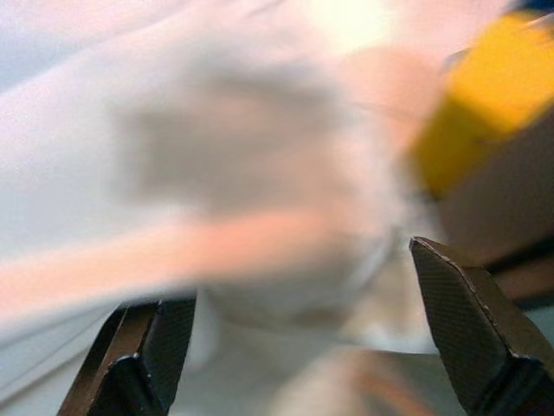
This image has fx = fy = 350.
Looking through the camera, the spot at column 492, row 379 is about 2.8 inches away.
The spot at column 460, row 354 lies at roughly 3.2 inches from the camera.
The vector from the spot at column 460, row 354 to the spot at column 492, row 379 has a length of 0.4 inches.
